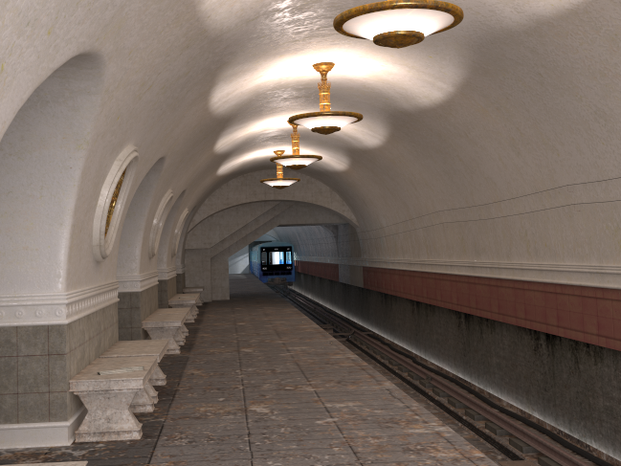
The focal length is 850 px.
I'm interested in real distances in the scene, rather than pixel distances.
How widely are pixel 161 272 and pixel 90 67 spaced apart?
1326 centimetres

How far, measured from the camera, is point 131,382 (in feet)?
23.0

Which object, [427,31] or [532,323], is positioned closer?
[427,31]

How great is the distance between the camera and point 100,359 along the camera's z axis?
8370 millimetres

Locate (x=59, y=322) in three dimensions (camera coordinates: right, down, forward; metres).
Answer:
(-2.04, 0.73, 6.88)

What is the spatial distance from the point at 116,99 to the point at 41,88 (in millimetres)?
781

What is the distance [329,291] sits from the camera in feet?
120

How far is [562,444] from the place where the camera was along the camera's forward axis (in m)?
10.8

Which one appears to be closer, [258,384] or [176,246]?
[258,384]

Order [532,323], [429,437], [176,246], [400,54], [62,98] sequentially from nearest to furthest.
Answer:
[62,98] < [429,437] < [400,54] < [532,323] < [176,246]

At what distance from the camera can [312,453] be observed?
6.40 meters

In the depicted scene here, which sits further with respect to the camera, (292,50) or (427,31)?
(292,50)

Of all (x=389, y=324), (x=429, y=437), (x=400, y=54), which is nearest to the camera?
(x=429, y=437)

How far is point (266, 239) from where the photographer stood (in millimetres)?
64848

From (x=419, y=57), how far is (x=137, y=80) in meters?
4.49

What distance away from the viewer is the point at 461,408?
13.5 meters

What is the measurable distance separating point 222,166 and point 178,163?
6874mm

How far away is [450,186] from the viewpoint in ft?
48.6

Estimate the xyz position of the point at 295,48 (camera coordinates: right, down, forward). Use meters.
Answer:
(-0.19, -2.24, 10.19)

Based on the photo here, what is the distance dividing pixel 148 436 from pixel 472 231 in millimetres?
8691

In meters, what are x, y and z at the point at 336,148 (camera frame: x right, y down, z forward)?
(0.58, -1.91, 19.16)

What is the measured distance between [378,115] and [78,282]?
789 centimetres

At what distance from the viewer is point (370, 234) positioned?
2449 centimetres
